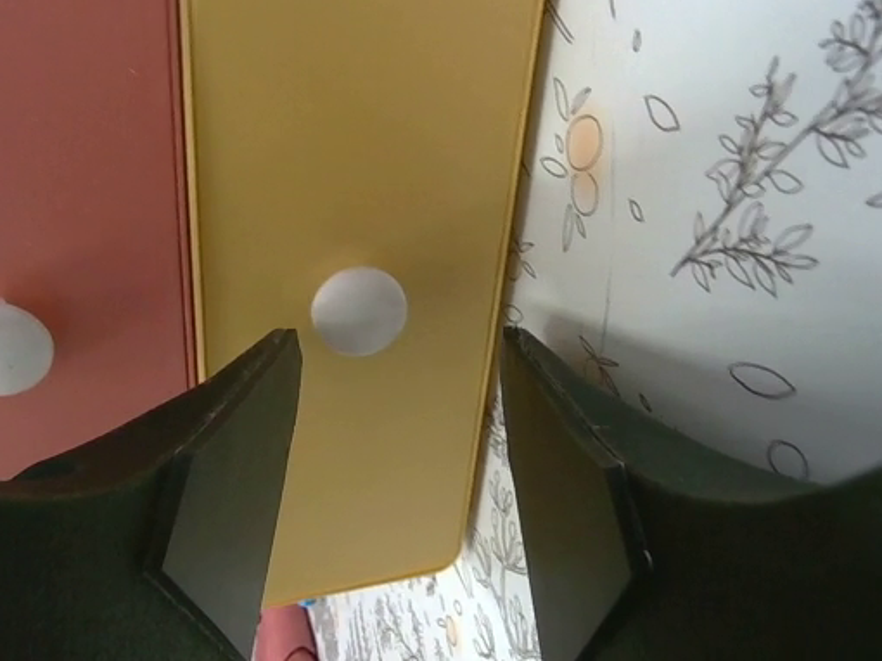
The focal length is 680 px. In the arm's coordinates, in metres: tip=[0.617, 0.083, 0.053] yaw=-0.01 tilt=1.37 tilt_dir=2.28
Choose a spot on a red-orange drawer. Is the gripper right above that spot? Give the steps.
Red-orange drawer: pixel (18, 172)
Going straight down, the gripper lands at: (535, 333)
Error right in the image ≈ -0.005 m
Error up in the image ≈ 0.035 m
Image right, in the arm's axes = (cos(yaw), sin(yaw)) = (cos(-0.01), sin(-0.01)) = (1.000, -0.010)
Image up, in the arm's axes = (-sin(yaw), cos(yaw)) = (0.010, 1.000)
Move = error right × image right + error up × image up = -0.005 × (1.000, -0.010) + 0.035 × (0.010, 1.000) = (-0.005, 0.035) m
Goal = tip + move = (0.617, 0.083) + (-0.005, 0.035) = (0.612, 0.118) m
Length of the move = √((-0.005)² + 0.035²) = 0.035 m
Lined up (within 0.02 m)? 0.035 ≥ 0.02, so no
